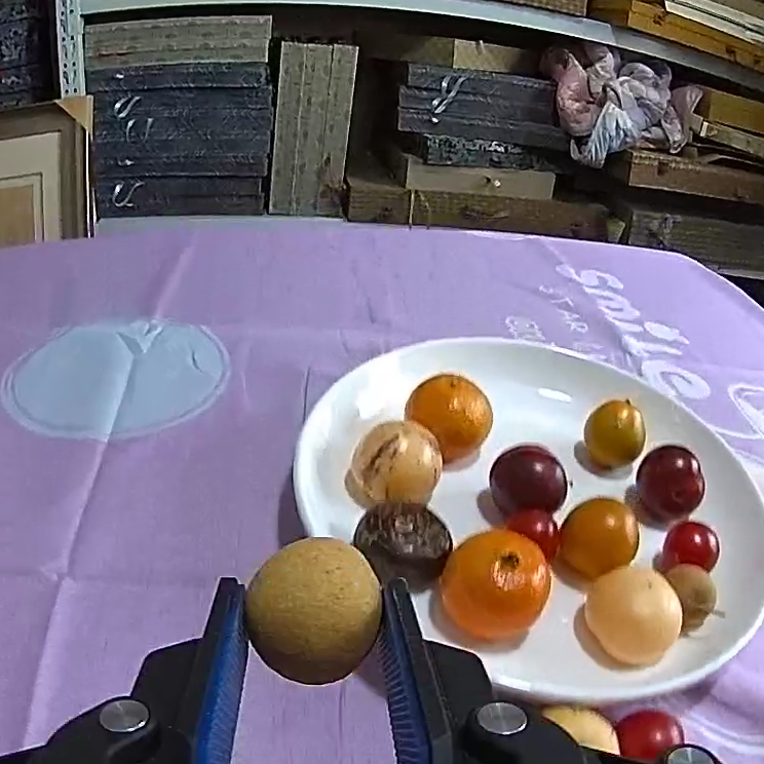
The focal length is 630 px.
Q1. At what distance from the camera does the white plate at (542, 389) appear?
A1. It's about 0.388 metres away.

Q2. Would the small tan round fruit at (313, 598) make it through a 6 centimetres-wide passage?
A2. Yes.

